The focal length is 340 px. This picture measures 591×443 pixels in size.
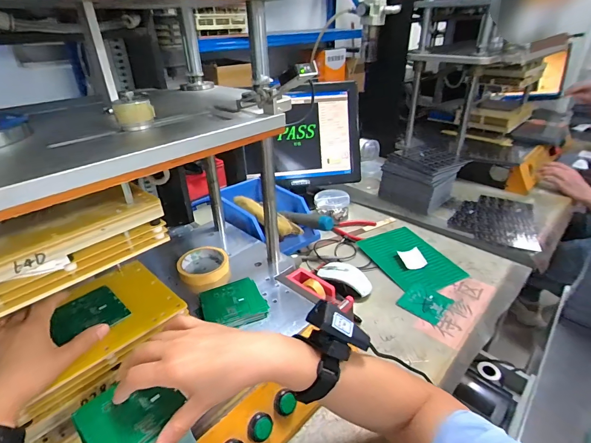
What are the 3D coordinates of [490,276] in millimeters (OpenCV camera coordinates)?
(415, 116, 724)

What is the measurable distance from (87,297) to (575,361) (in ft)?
3.031

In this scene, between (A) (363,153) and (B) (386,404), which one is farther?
(A) (363,153)

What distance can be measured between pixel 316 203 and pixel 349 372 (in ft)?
2.089

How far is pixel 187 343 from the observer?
0.322 m

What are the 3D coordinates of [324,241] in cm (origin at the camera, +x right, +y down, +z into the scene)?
(7.4, 5.1, 85.7)

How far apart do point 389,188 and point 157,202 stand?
0.802 meters

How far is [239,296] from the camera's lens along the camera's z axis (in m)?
0.555

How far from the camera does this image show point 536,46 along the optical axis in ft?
2.891

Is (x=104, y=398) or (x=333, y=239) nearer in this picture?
(x=104, y=398)

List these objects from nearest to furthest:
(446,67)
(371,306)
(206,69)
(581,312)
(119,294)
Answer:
(119,294) < (371,306) < (581,312) < (446,67) < (206,69)

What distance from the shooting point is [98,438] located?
30.5cm

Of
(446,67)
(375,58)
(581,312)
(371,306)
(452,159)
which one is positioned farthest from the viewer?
(446,67)

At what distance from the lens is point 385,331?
0.608m

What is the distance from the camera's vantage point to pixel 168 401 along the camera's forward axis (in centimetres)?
34.1

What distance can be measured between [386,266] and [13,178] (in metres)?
0.654

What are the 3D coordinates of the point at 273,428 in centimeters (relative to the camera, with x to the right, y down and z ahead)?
(-2.9, 26.7, 43.9)

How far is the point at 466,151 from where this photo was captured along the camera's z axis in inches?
48.17

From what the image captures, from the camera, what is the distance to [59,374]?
34.8 cm

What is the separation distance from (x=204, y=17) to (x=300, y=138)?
1.154m

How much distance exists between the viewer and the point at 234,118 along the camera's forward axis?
16.22 inches

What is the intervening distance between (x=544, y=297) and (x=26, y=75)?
99.70 inches

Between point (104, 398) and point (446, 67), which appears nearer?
point (104, 398)
